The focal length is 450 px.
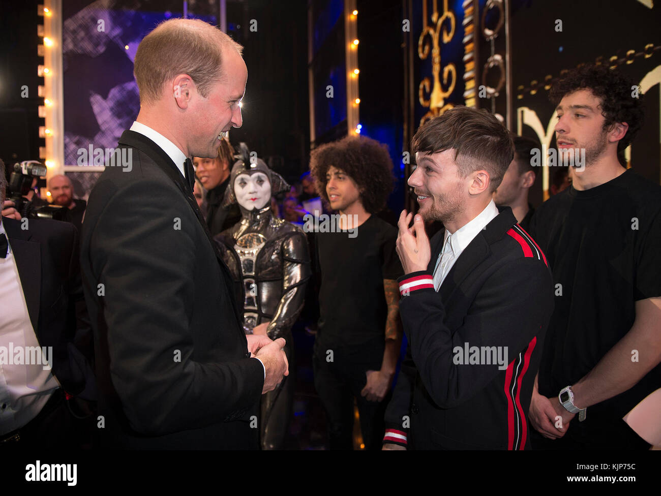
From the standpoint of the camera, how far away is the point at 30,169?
2.53 meters

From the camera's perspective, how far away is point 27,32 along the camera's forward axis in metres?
5.32

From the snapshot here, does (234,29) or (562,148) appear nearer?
(562,148)

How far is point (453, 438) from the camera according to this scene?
1.45 meters

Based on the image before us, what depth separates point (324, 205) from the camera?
4797 mm

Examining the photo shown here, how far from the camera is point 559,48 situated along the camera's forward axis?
3100 mm

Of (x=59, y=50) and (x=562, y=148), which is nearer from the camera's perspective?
(x=562, y=148)

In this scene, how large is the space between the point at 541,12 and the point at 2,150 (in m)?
5.70

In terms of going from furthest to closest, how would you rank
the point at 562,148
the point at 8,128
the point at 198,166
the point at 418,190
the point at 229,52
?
the point at 8,128 → the point at 198,166 → the point at 562,148 → the point at 418,190 → the point at 229,52

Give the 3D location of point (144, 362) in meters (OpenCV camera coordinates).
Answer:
(-0.41, 0.25, 0.99)

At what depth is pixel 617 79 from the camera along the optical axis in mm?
2057

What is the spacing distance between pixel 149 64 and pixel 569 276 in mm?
1876

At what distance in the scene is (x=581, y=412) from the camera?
187 centimetres

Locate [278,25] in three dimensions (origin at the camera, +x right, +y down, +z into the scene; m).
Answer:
(-0.65, -2.80, 5.64)

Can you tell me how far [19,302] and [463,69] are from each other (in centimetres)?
394

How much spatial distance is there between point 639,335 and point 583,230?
1.61 feet

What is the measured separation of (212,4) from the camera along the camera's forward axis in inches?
223

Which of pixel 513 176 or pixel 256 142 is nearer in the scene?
pixel 513 176

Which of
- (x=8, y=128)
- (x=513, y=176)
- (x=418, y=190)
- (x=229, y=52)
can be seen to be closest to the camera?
(x=229, y=52)

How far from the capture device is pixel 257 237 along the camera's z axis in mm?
2766

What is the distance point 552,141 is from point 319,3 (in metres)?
3.84

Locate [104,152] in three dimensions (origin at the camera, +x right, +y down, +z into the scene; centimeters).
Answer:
(-274, -116, 543)

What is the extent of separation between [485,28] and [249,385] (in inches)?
151
